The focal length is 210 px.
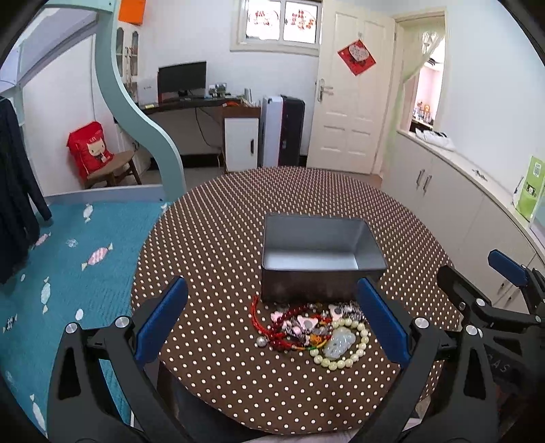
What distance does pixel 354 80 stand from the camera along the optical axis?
1.679 metres

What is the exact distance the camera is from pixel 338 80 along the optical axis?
5.563 ft

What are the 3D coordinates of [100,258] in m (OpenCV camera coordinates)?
(-0.643, 0.147, 0.571)

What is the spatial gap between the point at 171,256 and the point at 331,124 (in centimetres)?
215.1

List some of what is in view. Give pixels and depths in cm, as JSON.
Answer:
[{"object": "metal box", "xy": [320, 259], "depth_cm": 30.6}]

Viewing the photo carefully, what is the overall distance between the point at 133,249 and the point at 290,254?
0.625 m

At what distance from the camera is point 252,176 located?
1.718 ft

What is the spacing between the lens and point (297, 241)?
1.035 feet

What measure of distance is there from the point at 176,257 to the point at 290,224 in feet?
0.588

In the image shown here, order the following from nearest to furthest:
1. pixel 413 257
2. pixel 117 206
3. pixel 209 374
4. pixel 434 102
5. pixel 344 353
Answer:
pixel 209 374 → pixel 344 353 → pixel 413 257 → pixel 117 206 → pixel 434 102

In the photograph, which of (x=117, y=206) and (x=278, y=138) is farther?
(x=278, y=138)

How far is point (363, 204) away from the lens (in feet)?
1.471

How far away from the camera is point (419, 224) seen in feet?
1.308

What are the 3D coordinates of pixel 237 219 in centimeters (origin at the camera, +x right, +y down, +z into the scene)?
(-6.4, 0.0, 37.8)

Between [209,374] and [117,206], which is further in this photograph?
[117,206]

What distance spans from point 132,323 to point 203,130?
232.3cm

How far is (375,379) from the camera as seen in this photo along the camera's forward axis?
0.530 feet

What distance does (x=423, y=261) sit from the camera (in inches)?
12.14
